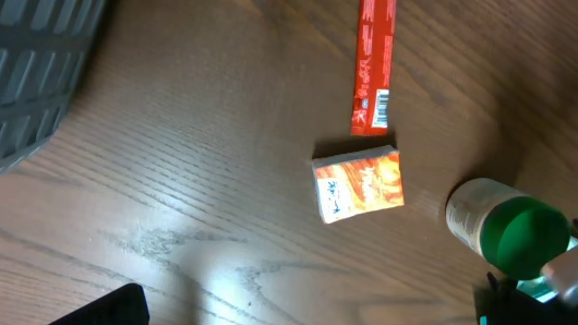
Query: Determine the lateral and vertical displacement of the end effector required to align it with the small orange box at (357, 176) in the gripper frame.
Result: 1.4in right, 2.1in down
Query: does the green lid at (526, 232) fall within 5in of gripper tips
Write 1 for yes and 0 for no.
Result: 0
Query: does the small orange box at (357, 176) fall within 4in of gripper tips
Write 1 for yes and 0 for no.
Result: 0
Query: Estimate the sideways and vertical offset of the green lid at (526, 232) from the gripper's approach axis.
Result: 6.5in right, 3.3in down
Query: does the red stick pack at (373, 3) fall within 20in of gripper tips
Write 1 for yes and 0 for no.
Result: 1
